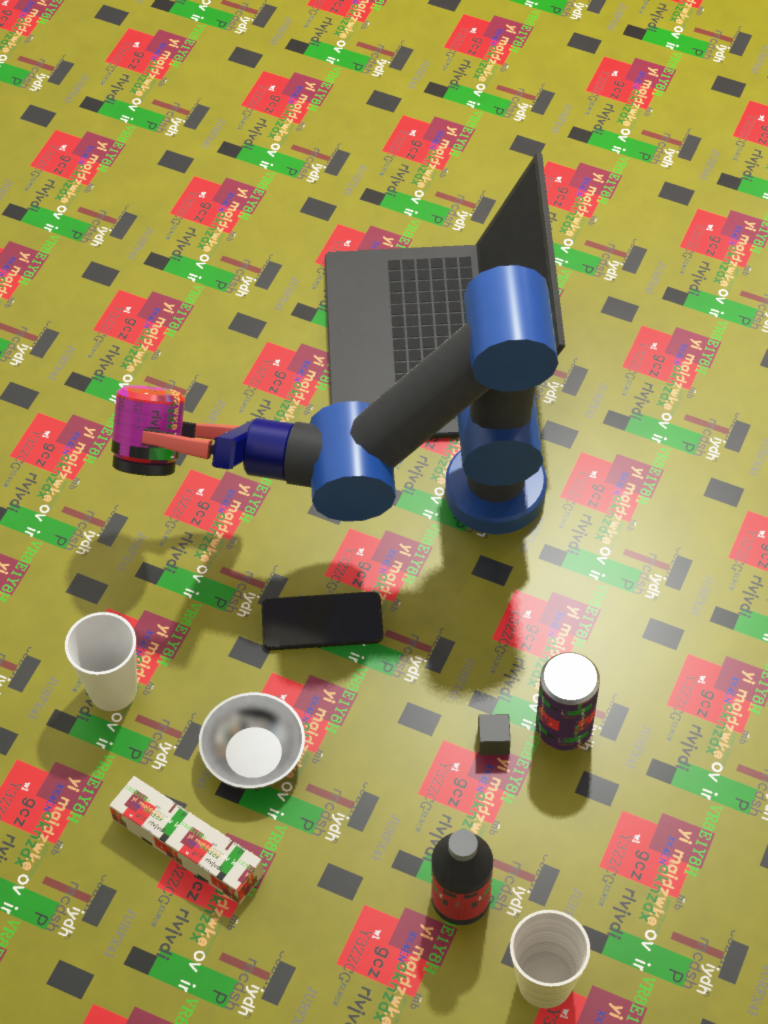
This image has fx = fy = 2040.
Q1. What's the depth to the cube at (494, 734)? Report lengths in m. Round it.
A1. 2.3

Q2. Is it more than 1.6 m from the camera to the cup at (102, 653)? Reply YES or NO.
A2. YES

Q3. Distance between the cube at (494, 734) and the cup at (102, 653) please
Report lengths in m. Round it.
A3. 0.5

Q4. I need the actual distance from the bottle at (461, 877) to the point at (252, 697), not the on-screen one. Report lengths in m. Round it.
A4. 0.4

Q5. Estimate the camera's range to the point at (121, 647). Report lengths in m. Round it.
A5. 2.4

